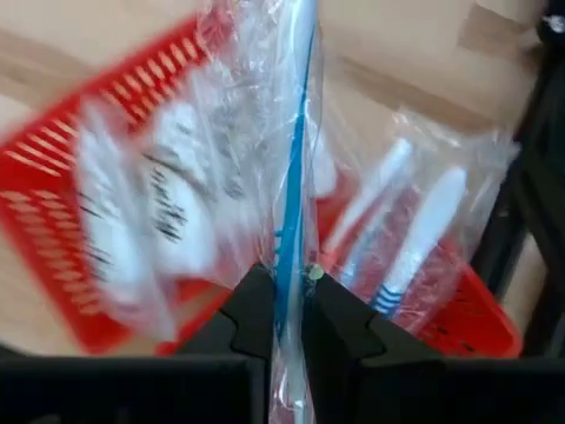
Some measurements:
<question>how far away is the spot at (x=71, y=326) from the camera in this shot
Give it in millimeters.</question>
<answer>The camera is 171 millimeters from the spot at (x=71, y=326).</answer>
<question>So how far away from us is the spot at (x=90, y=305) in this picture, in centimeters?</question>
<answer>Looks like 17.6 centimeters.</answer>
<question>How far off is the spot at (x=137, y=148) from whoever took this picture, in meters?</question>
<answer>Somewhere near 0.163 meters.</answer>
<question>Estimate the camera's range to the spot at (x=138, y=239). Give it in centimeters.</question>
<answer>Its depth is about 15.9 centimeters.</answer>
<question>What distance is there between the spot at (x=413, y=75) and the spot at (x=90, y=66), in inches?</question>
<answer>8.1 inches</answer>
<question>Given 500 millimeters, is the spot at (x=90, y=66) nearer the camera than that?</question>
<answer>yes</answer>
